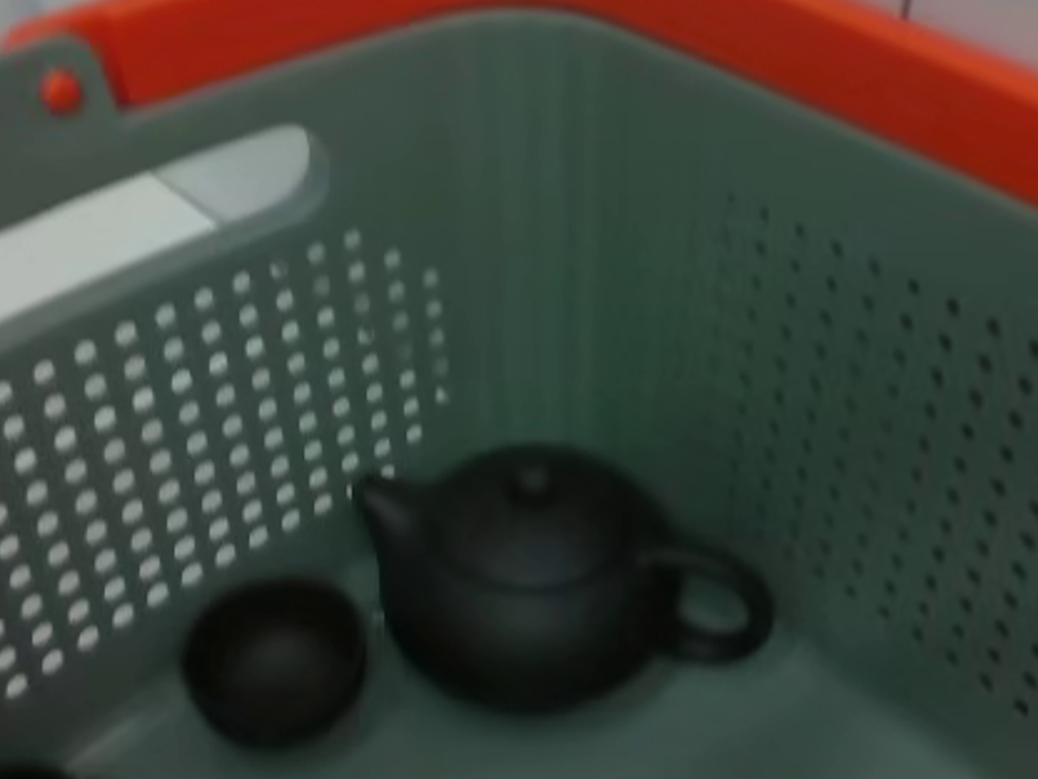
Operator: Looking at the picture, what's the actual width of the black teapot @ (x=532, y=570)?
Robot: roughly 8.5 cm
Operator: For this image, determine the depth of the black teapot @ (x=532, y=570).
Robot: The depth is 40.0 cm.
